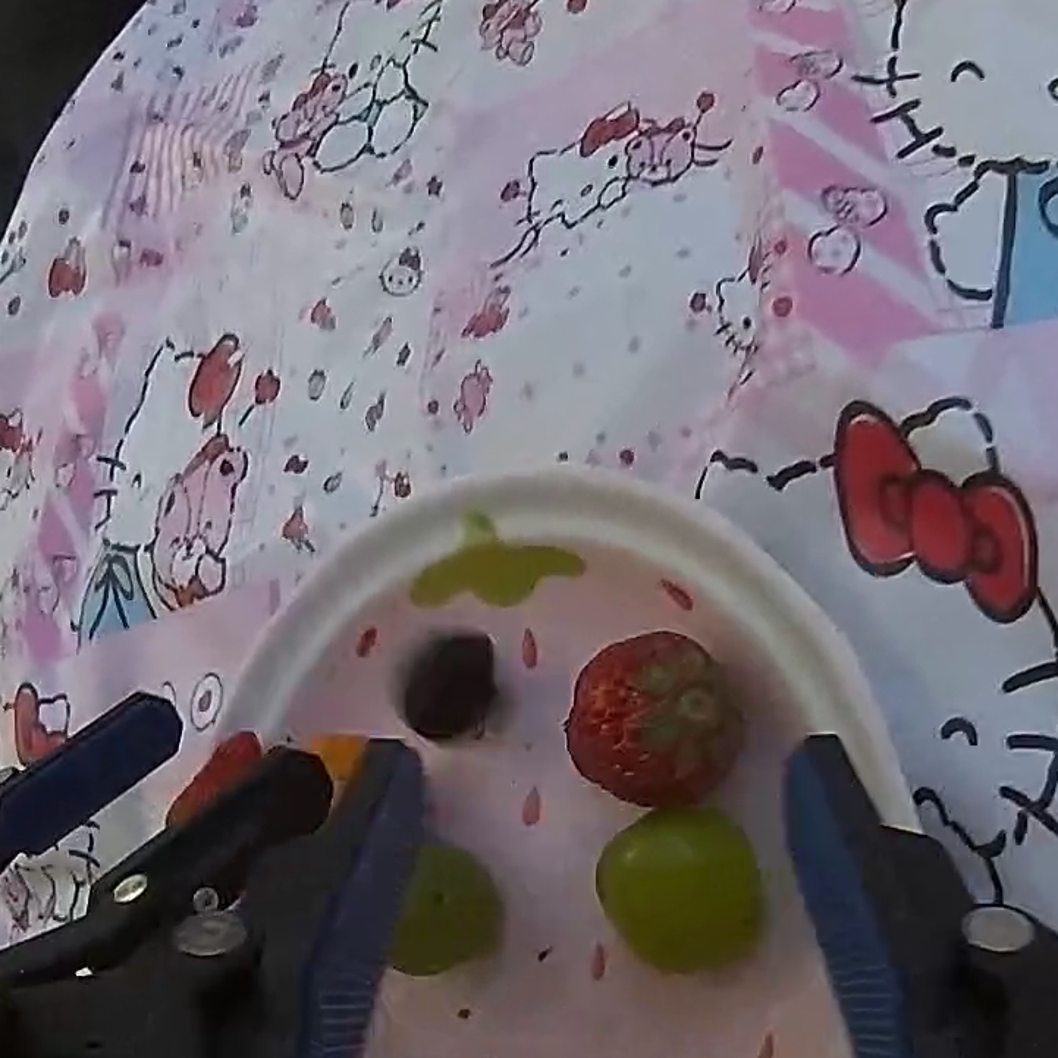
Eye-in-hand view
Input: the large red strawberry at (652, 722), width
Options: 2.3cm | 3.3cm | 7.0cm | 4.9cm
Output: 3.3cm
Input: For this image, determine the depth of the large red strawberry at (652, 722).
Options: 33.9cm | 16.2cm
Output: 16.2cm
